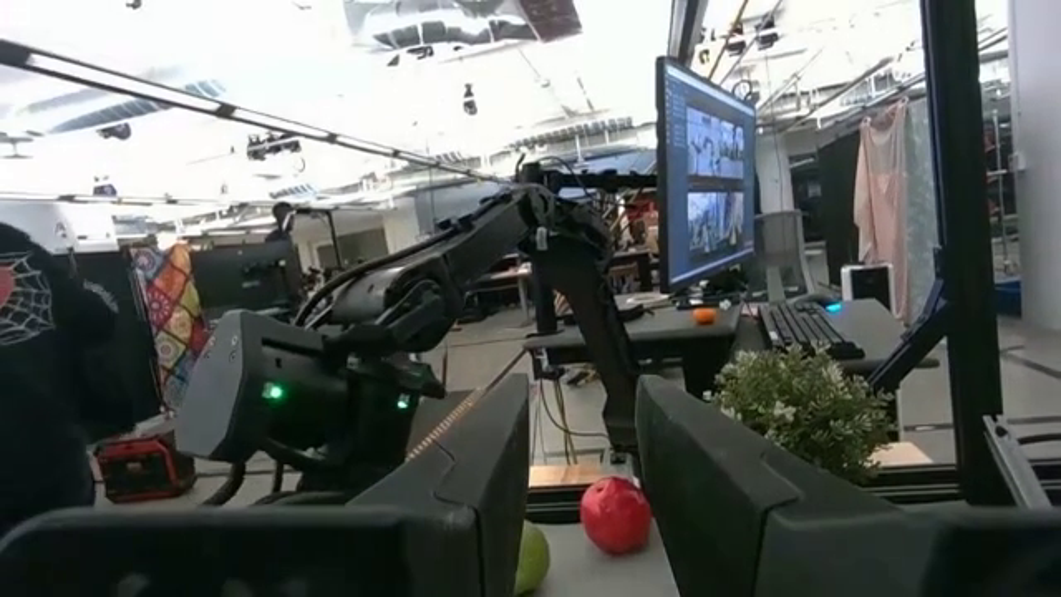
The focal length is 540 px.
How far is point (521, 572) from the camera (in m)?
0.550
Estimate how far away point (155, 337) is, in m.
4.490
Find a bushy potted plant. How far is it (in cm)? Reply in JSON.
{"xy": [813, 407], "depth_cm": 50.3}
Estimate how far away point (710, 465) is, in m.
0.070
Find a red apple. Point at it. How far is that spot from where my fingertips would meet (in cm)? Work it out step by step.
Where the fingertips would meet: at (585, 397), depth ~ 11.0 cm
Red apple: at (614, 508), depth ~ 60.2 cm
Forward = object depth - fingertip depth = 60.2 - 11.0 = 49.2 cm
Right of the fingertips ~ 7.9 cm
Down from the fingertips ~ 21.1 cm
Straight-line distance = sqrt(forward**2 + right**2 + down**2) = sqrt(49.2**2 + 7.9**2 + 21.1**2) = 54.1 cm
